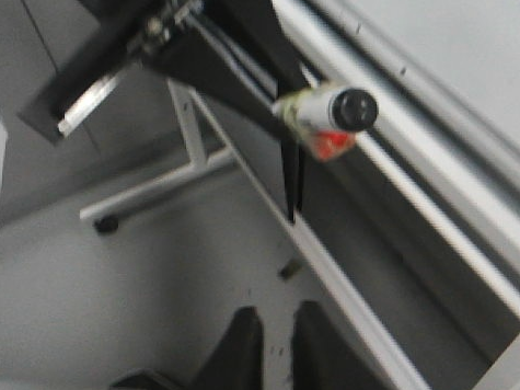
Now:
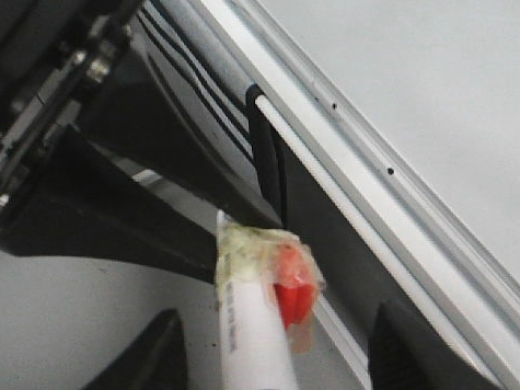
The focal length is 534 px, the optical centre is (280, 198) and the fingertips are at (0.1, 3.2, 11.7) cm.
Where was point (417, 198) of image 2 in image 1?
[425, 88]
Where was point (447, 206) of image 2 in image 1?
[448, 86]
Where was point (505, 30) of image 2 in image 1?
out of view
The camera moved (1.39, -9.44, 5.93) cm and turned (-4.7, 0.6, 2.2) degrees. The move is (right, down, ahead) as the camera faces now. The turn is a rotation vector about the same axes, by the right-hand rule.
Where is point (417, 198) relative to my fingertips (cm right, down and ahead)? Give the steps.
Same point in image 1: (425, 88)
Lens distortion: small
Corrected for the turn = (425, 88) rotated by (4.7, -0.6, -2.2) degrees = (417, 36)
Shift in y = 36 - 198 = -162 px
Pixels from centre = 36 - 198 = -162 px
Depth = (focal length * move down - pixels from centre * move ahead) / shift = (534 * (-9.44) - (-162) * 5.93) / (-162) = (-5040.96 - (-960.66)) / (-162) = -4080.3 / (-162) = 25.2 cm
Right of the camera = (x - centre x) * depth / focal length = (417 - 280) * 25.2 / 534 = 6.5 cm
Down from the camera = (y - centre y) * depth / focal length = (198 - 198) * 25.2 / 534 = 0.0 cm
Offset = (right, down, depth) - fingertips = (6.5, 0.0, 25.2) - (0.1, 3.2, 11.7) = (6.4, -3.2, 13.5) cm
Would the fingertips close on that exact spot? no
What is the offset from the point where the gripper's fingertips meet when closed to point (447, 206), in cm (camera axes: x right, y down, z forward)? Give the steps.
Same point in image 1: (448, 86)
Lens distortion: small
Corrected for the turn = (448, 86) rotated by (4.7, -0.6, -2.2) degrees = (440, 33)
Shift in y = 33 - 206 = -173 px
Pixels from centre = 33 - 198 = -165 px
Depth = (focal length * move down - pixels from centre * move ahead) / shift = (534 * (-9.44) - (-165) * 5.93) / (-173) = (-5040.96 - (-978.45)) / (-173) = -4062.51 / (-173) = 23.5 cm
Right of the camera = (x - centre x) * depth / focal length = (447 - 280) * 23.5 / 534 = 7.3 cm
Down from the camera = (y - centre y) * depth / focal length = (206 - 198) * 23.5 / 534 = 0.4 cm
Offset = (right, down, depth) - fingertips = (7.3, 0.4, 23.5) - (0.1, 3.2, 11.7) = (7.2, -2.8, 11.8) cm
Would the fingertips close on that exact spot? no
